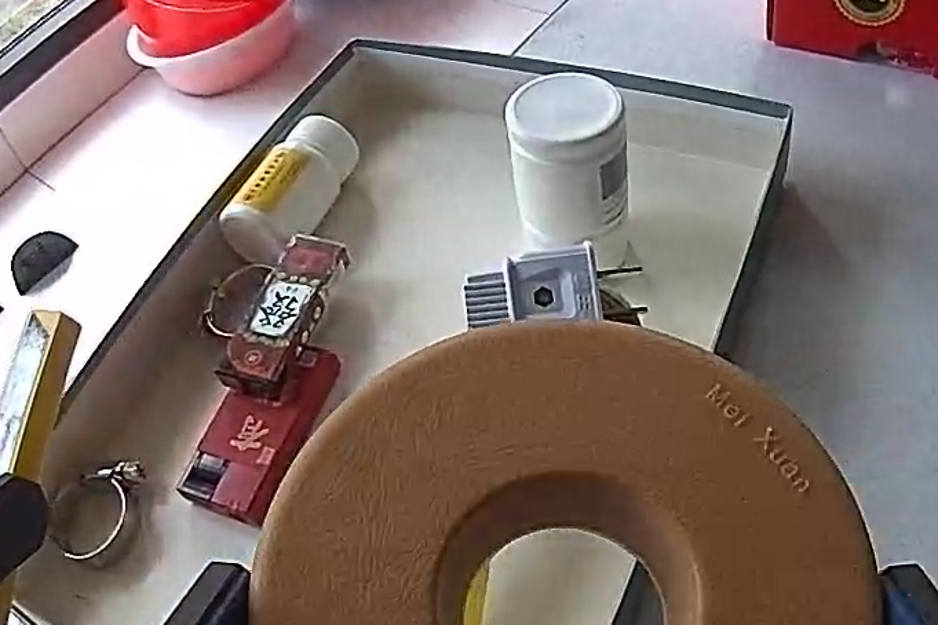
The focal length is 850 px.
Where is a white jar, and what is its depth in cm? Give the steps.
Location: (566, 161)
Edges: (512, 172), (627, 166)
Apparent span = √((627 - 512)² + (172 - 166)²) = 115 px
Physical span ≈ 3.7 cm
Depth = focal length × physical span / apparent span = 850 × 3.7 / 115 = 27.3 cm
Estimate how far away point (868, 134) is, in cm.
35.7
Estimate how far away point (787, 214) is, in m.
0.331
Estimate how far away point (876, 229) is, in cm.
32.4
